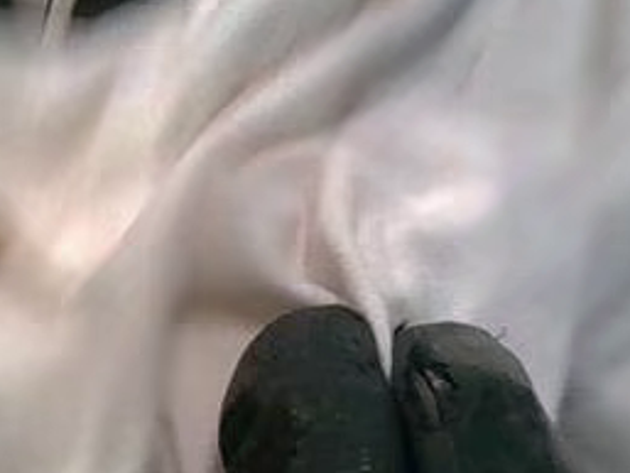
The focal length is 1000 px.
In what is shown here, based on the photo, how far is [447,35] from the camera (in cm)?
14.1

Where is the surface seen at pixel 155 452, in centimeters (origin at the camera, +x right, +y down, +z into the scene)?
(-1.8, 2.4, 10.8)

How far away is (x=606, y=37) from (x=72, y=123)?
0.08 m

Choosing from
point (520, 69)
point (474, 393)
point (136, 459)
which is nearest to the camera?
point (474, 393)

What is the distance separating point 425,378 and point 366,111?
61mm

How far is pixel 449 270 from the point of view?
0.383ft

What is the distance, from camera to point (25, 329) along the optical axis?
0.12m

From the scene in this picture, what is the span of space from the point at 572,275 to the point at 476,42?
0.120 feet

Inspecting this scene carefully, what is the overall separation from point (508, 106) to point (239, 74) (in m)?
0.04

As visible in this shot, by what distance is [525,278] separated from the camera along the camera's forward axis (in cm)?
12.4

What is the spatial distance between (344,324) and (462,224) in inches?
1.35

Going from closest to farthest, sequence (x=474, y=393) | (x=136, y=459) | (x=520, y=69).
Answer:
1. (x=474, y=393)
2. (x=136, y=459)
3. (x=520, y=69)

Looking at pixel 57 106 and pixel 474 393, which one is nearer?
pixel 474 393

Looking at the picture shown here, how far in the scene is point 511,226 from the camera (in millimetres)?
125

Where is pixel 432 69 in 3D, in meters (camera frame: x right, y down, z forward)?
(0.016, -0.023, 0.140)

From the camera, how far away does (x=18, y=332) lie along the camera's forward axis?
11.7 cm

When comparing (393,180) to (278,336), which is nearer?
(278,336)

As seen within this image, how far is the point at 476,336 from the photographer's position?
0.09m

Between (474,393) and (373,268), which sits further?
(373,268)

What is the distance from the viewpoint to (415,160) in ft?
0.42

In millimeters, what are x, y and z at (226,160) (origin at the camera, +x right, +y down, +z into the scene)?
(-11, -9, 123)

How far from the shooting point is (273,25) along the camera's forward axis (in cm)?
13.7
